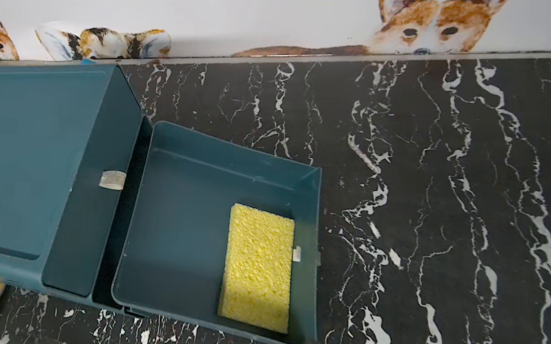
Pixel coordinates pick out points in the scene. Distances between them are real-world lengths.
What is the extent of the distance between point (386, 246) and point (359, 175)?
0.088 meters

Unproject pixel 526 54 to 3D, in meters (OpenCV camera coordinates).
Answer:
(0.319, -0.148, 0.564)

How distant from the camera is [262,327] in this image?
380 mm

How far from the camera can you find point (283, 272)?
40.7 centimetres

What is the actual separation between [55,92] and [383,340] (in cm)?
40.6

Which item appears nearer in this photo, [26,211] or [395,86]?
[26,211]

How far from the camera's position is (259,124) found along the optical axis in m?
0.518

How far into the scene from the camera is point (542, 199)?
47.0 cm

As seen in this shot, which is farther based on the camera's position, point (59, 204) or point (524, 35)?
point (524, 35)

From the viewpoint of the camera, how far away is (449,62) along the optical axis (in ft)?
1.817

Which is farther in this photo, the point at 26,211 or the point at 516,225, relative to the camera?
the point at 516,225

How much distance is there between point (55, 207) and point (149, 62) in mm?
426

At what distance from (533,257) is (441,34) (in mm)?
293

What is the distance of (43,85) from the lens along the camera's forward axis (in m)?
0.270

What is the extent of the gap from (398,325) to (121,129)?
0.346m

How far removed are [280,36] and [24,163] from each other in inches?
17.35

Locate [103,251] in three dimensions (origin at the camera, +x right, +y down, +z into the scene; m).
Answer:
(-0.155, 0.068, 0.276)

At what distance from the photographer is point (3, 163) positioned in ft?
0.775

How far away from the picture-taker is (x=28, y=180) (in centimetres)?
23.0

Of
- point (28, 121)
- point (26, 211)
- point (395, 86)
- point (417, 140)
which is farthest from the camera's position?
point (395, 86)

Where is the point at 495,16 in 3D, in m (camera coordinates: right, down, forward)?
(0.273, -0.191, 0.538)

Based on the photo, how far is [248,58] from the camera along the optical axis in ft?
1.925

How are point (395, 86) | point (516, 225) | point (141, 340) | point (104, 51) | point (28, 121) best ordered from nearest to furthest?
point (28, 121) < point (141, 340) < point (516, 225) < point (395, 86) < point (104, 51)
